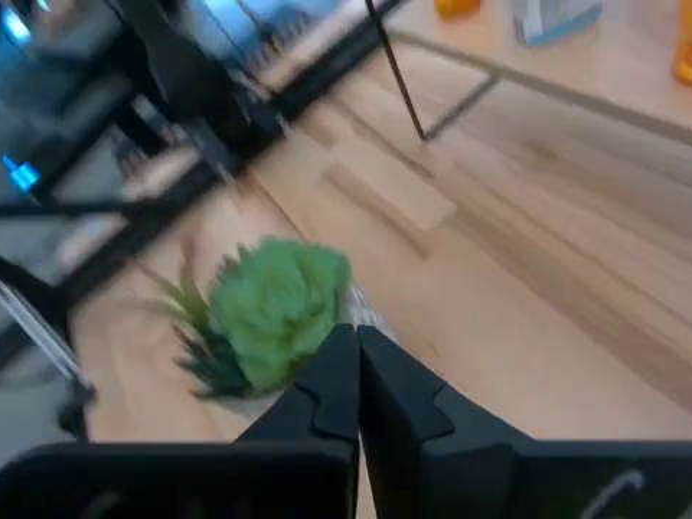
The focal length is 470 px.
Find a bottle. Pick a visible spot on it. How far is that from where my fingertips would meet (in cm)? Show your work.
Where the fingertips would meet: at (360, 342), depth ≈ 10.9 cm
Bottle: at (560, 26), depth ≈ 30.8 cm
Forward = object depth − fingertip depth = 30.8 − 10.9 = 19.9 cm
Right of the fingertips ≈ 15.2 cm
Down from the fingertips ≈ -17.4 cm
Total distance = √(forward² + right² + down²) = √(19.9² + 15.2² + (-17.4)²) = 30.5 cm
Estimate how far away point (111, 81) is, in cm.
97.1
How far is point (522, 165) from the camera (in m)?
0.46
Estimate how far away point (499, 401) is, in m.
0.35
